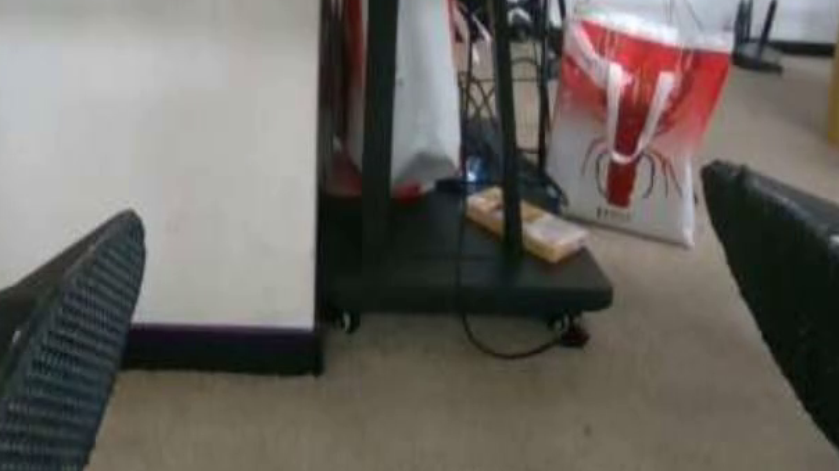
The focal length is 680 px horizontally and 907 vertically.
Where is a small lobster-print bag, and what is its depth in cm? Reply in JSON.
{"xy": [639, 128], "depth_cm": 122.9}
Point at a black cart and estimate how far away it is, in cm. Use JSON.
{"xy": [447, 255], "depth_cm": 98.8}
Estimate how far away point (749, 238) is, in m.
0.105
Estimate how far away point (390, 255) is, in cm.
97.5
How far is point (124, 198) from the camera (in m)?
0.805
